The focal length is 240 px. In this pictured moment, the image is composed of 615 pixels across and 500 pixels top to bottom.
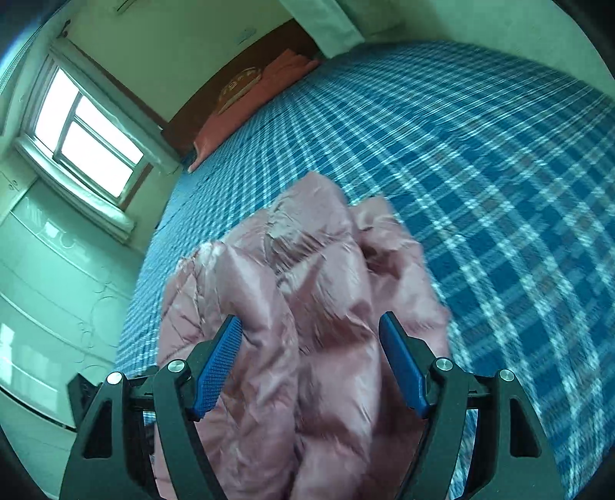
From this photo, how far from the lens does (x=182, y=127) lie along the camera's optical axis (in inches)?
54.82

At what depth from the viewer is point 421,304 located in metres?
0.125

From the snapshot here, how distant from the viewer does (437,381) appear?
0.064 meters

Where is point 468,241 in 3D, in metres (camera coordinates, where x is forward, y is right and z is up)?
(0.158, 0.129, 0.014)

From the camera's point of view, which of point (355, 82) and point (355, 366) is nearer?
point (355, 366)

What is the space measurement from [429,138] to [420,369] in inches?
10.85

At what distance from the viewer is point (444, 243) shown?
0.171 meters

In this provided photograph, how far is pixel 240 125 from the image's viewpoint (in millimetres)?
1077

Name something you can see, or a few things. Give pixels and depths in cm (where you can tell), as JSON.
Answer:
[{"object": "jacket", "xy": [308, 289]}, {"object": "sheet", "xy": [481, 173], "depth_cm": 17.4}, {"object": "orange pillow", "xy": [246, 108], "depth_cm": 104.6}, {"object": "white cabinet", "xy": [50, 289]}, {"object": "window", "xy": [85, 131]}, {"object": "dark wooden headboard", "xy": [269, 50]}]

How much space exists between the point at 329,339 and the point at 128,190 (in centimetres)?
250.0

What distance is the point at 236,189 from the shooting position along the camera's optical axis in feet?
1.701

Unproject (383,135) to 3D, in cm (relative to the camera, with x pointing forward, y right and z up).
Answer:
(29.3, 10.8, 17.7)

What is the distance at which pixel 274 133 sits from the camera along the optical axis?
0.588m

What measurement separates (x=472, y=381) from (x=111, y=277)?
266.4 cm

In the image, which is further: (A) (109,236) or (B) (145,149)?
(A) (109,236)

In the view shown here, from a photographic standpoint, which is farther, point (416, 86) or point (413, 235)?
point (416, 86)

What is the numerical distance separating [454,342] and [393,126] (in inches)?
11.75

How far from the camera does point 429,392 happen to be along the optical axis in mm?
61
